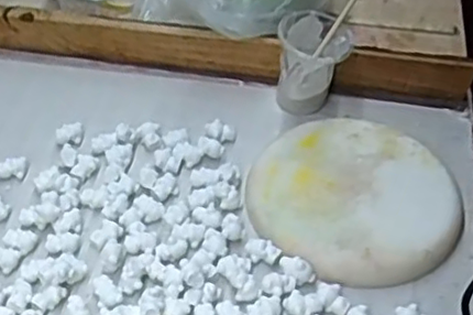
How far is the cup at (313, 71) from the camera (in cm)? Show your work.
Edge pixels: (311, 10), (311, 113)
Actual size: about 9.3 cm
Size in the image = 113 - 10 = 103 px
Focal length: about 680 px
Depth = focal length * actual size / size in the image = 680 * 9.3 / 103 = 61.4 cm
